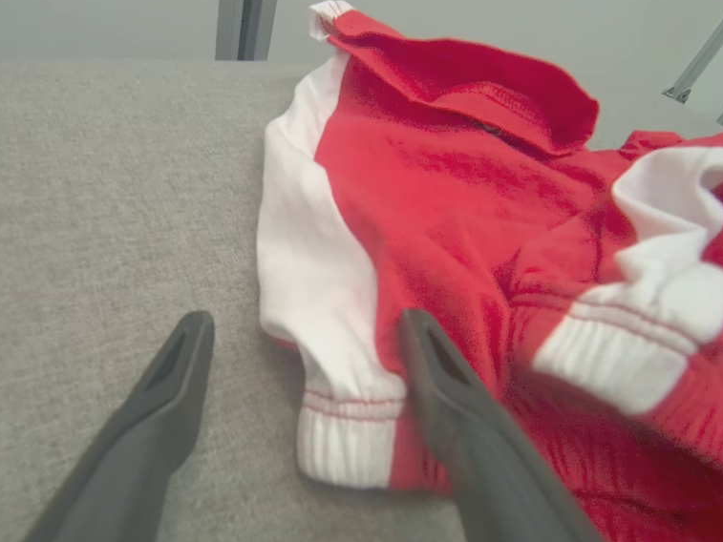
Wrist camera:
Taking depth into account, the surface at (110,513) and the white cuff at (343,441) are 4.8 cm apart.
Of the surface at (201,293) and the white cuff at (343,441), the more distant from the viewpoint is the surface at (201,293).
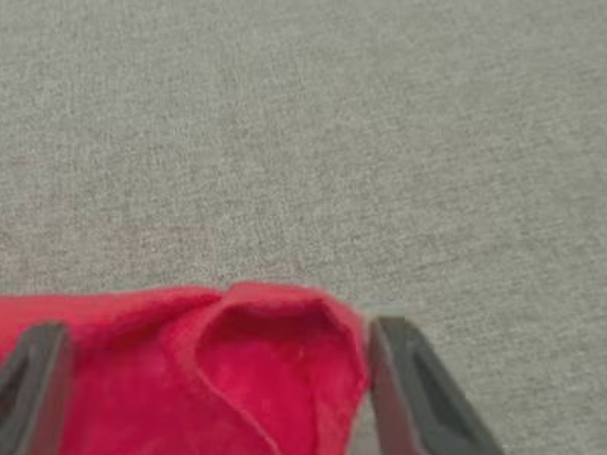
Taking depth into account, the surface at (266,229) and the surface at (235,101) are 4.9 cm apart.
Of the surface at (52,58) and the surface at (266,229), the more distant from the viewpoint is the surface at (52,58).
